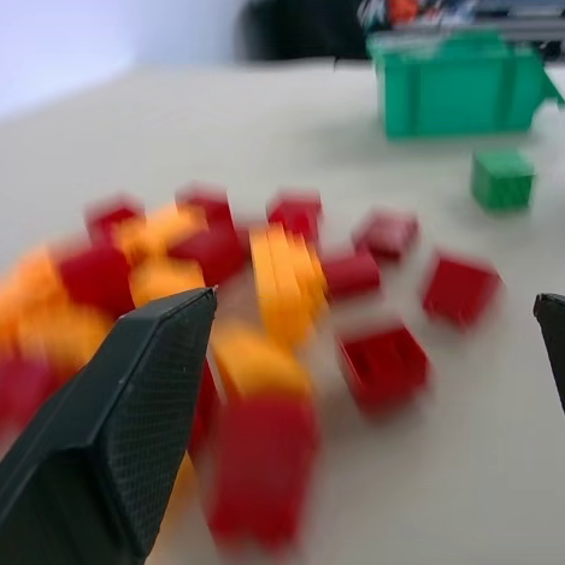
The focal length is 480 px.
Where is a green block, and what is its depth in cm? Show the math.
Position in the image: (502, 176)
Endpoints: (472, 180), (533, 180)
Apparent size = 533 - 472 = 61 px
Real size ~ 4.3 cm
Depth = focal length * real size / apparent size = 480 * 4.3 / 61 = 33.8 cm
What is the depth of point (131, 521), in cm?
6.3
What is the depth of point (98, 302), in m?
0.23
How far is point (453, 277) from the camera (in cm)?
23.1
